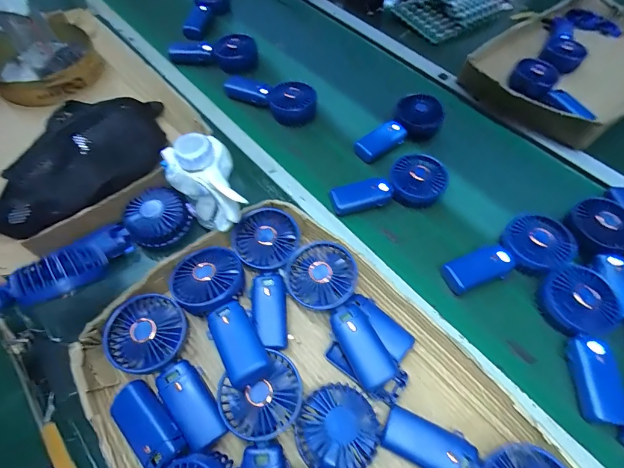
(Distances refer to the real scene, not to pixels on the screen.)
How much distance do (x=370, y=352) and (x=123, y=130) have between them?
47.3cm

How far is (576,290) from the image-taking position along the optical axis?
0.44 meters

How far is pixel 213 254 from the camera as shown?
1.466ft

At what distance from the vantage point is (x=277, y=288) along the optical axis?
1.451ft

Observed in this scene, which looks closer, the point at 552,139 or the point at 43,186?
the point at 43,186

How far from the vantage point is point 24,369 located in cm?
41.7

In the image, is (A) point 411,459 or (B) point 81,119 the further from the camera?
(B) point 81,119

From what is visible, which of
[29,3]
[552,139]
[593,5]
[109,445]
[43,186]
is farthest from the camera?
[593,5]

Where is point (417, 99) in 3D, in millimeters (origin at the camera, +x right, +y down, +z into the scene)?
(193, -248, 637)

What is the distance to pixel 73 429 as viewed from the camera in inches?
14.83

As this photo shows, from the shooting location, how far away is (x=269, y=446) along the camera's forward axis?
34.9cm

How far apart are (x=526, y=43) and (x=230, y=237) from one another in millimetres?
847

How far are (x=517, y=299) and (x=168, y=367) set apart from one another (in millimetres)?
459

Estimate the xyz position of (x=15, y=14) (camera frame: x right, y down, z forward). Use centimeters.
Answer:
(-46.9, -34.8, 54.7)

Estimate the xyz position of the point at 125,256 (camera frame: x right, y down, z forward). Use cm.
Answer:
(-26.1, 3.1, 48.3)

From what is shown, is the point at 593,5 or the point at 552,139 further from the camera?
the point at 593,5

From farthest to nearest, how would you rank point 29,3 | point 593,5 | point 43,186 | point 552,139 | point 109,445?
1. point 593,5
2. point 552,139
3. point 29,3
4. point 43,186
5. point 109,445

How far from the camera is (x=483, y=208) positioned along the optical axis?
0.63 meters

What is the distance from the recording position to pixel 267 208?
472 millimetres

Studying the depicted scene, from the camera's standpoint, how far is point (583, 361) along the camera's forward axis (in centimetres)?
41.1

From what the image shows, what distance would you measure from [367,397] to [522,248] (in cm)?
30.8

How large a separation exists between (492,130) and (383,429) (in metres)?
0.51

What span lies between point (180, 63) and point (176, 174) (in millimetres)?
428
